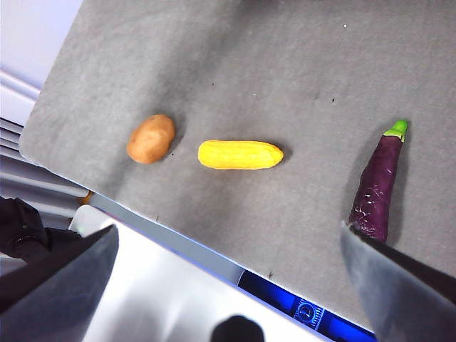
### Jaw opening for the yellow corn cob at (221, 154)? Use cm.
about 3.9 centimetres

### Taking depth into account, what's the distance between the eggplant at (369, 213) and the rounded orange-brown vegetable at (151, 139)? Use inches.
about 13.7 inches

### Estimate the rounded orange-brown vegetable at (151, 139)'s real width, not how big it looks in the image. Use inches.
about 2.5 inches

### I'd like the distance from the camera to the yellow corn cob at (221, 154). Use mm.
about 460 millimetres

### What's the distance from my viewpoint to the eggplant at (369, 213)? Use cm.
about 34.4 centimetres

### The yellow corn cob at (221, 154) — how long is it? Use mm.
about 128 millimetres

